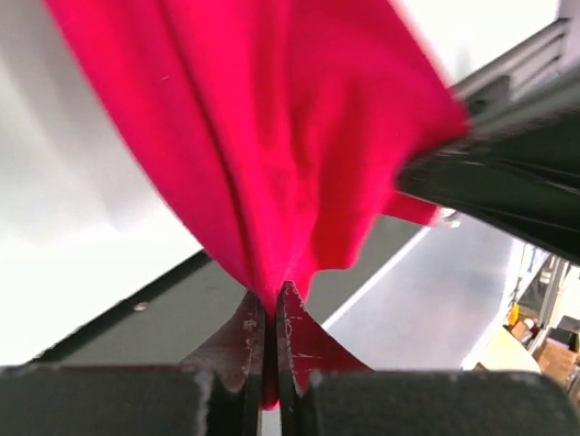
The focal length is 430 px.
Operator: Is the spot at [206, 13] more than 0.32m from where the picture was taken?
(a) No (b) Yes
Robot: (a)
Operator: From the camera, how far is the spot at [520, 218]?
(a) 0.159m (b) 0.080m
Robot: (a)
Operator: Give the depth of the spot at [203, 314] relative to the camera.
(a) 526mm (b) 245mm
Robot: (b)
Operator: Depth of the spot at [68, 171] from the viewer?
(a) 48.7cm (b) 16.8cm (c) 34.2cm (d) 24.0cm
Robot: (b)
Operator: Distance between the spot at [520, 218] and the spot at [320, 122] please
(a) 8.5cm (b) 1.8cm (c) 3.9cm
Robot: (a)
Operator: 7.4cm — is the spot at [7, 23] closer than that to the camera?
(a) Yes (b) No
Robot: (b)
